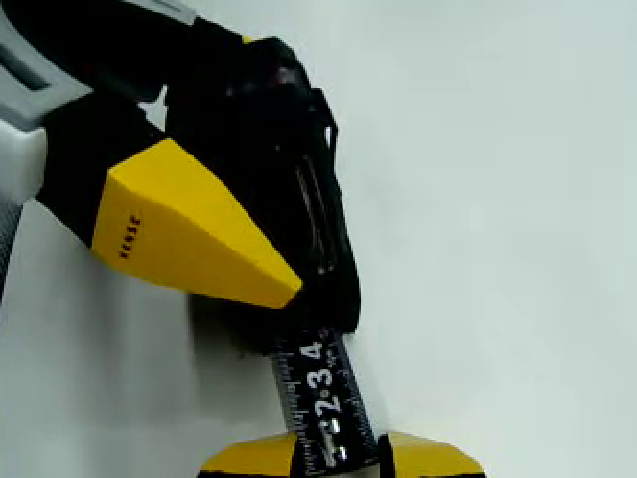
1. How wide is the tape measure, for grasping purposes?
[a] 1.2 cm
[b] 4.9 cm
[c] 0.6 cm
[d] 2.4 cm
[d] 2.4 cm
